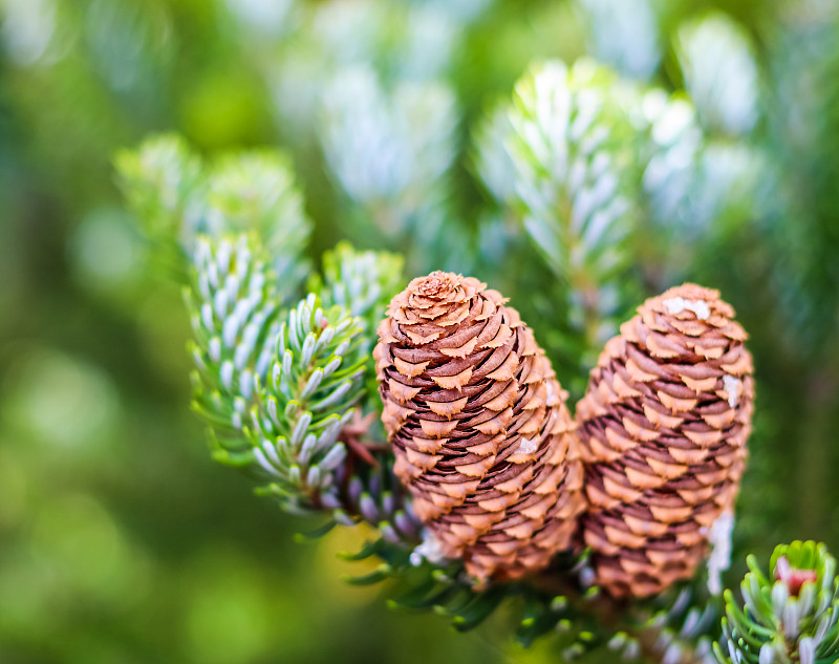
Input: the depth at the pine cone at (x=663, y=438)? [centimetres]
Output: Looks like 17.7 centimetres.
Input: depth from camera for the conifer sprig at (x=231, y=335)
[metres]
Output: Roughly 0.192 metres.
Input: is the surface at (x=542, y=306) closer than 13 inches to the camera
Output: yes
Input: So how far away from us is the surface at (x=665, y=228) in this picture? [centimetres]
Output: 22.9 centimetres.
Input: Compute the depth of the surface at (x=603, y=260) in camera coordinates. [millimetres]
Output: About 214 millimetres from the camera.
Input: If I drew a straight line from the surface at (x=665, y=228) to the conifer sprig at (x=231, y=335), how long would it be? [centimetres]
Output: The distance is about 10.5 centimetres.
